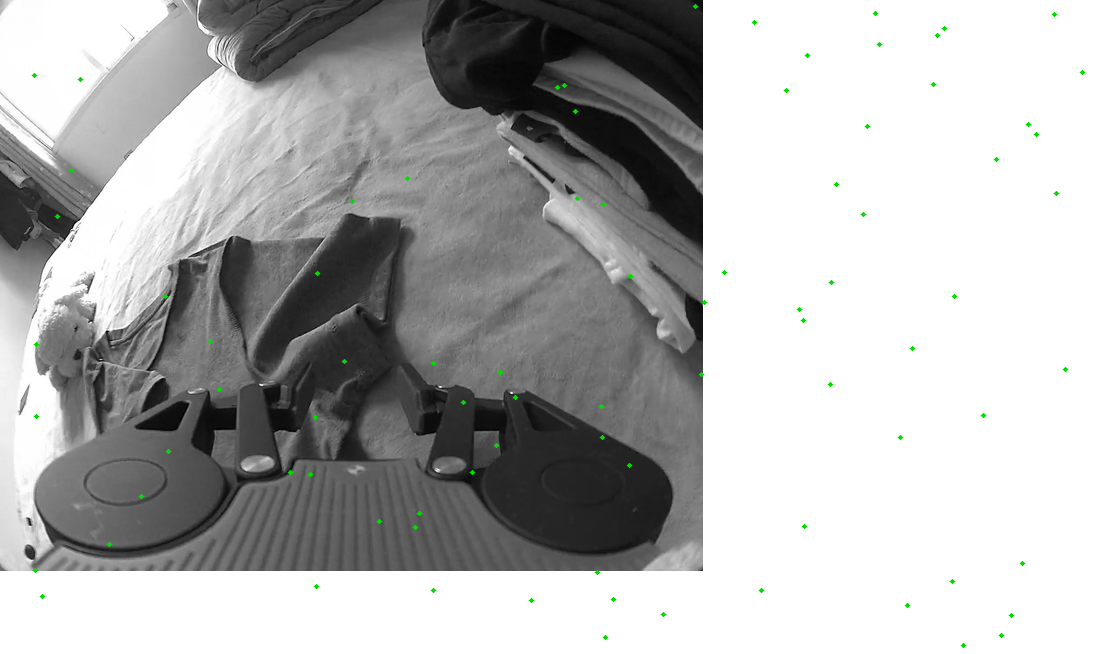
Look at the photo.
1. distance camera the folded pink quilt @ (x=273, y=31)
Approximately 0.558m.
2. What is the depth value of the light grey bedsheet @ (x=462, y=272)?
Approximately 0.204m.
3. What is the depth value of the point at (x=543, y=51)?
Approximately 0.069m.
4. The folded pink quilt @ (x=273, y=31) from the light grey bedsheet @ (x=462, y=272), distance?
Approximately 0.730m.
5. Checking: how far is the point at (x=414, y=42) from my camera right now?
Approximately 0.375m.
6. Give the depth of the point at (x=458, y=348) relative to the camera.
Approximately 0.183m.
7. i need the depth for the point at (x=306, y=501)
Approximately 0.048m.
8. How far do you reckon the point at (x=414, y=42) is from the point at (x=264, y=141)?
Approximately 0.271m.
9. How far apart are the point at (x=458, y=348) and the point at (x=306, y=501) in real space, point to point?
Approximately 0.152m.
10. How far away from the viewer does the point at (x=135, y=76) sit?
Approximately 1.499m.
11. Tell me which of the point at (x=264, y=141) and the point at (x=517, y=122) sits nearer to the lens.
The point at (x=517, y=122).
